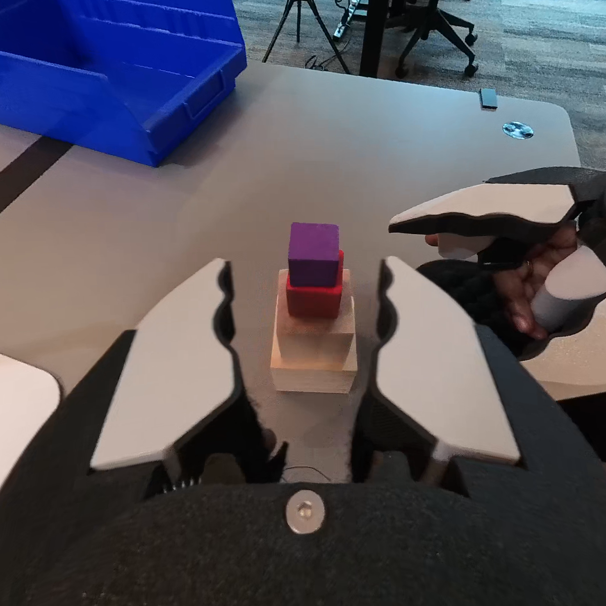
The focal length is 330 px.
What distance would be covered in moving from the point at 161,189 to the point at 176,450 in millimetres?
338

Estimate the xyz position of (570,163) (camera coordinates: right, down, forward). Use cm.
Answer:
(29.8, -15.8, 35.5)

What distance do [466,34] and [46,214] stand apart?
2669 mm

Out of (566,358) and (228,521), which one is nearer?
(228,521)

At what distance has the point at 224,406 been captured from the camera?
2.83 inches

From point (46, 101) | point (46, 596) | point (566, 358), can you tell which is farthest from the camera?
point (46, 101)

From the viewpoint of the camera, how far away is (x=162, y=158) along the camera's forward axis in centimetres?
35.7

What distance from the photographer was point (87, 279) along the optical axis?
0.29 m

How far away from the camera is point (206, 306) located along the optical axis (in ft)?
0.33

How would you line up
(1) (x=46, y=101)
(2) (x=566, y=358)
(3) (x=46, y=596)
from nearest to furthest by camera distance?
(3) (x=46, y=596) < (2) (x=566, y=358) < (1) (x=46, y=101)

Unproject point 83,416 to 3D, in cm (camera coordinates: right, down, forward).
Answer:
(-4.6, 2.3, 7.1)

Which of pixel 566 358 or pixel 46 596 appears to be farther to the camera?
pixel 566 358

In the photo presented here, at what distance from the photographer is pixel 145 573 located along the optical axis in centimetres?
4.7

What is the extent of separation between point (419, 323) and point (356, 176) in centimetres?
29.5

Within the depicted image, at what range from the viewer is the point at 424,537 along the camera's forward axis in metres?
0.05

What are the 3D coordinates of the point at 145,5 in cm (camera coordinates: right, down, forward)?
(-20.0, -38.2, 39.7)

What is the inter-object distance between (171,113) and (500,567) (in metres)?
0.40

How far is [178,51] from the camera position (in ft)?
1.41

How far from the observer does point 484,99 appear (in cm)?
41.3

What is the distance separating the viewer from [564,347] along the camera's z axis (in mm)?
134

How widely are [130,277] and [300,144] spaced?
238 millimetres

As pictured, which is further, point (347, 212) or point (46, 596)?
point (347, 212)
